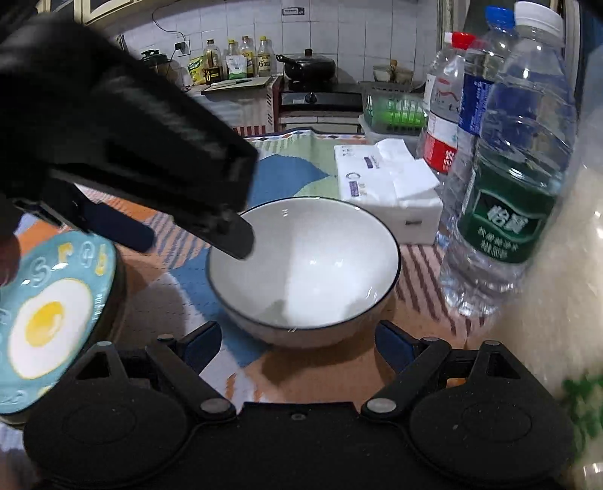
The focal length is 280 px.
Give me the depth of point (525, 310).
The depth is 9.5 cm.
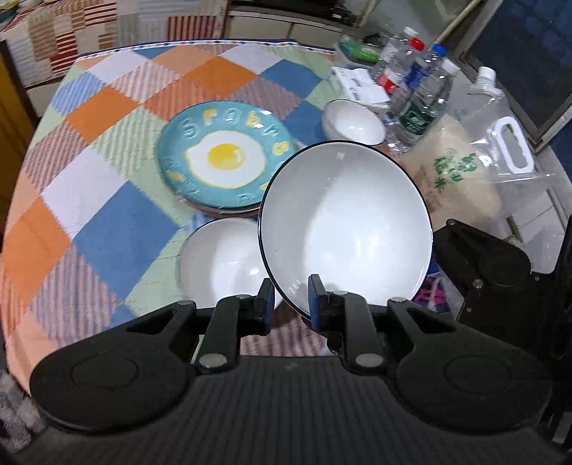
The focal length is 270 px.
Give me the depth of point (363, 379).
The depth is 5.3 cm.
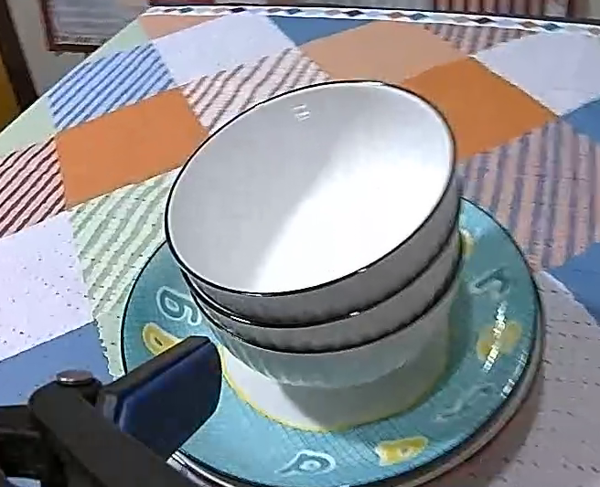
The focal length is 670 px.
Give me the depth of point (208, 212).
The depth is 27.7 cm.
